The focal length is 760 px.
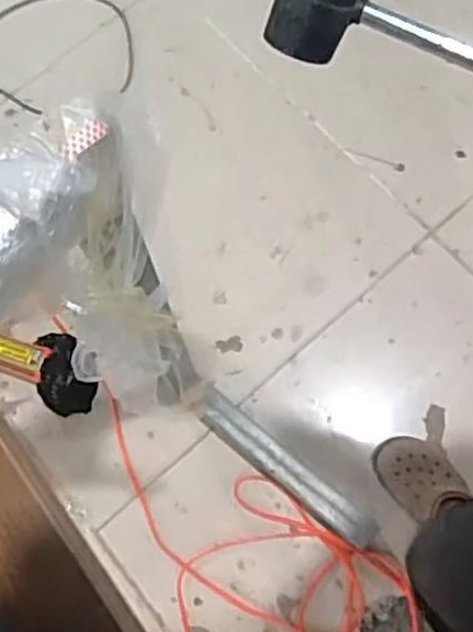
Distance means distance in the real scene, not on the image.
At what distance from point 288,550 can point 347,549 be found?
9.6 cm

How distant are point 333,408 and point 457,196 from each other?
1.498 ft

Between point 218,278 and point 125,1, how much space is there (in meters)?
0.696

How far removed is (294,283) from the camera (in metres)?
1.424

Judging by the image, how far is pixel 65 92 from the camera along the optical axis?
60.11 inches

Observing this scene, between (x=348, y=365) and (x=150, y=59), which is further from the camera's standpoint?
(x=150, y=59)

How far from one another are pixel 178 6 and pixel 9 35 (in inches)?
14.19

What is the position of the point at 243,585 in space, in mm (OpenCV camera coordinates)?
(10, 437, 1283)

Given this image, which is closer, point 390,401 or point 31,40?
point 390,401

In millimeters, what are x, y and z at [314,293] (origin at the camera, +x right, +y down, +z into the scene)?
(145, -43, 1414)

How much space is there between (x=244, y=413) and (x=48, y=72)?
2.668 feet

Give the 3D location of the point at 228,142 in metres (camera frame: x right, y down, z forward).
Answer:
(-0.015, -0.349, 1.494)

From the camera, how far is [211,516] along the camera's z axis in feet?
4.323

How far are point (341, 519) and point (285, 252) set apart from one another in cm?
48.8

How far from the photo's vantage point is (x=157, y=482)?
4.412ft

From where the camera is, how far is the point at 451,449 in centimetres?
132.9

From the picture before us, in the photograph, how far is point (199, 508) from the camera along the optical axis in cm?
132.2

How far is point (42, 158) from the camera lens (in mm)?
468

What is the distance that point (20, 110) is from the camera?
1527mm

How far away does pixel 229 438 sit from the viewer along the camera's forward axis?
1317 mm

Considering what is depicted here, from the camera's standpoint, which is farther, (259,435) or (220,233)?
(220,233)
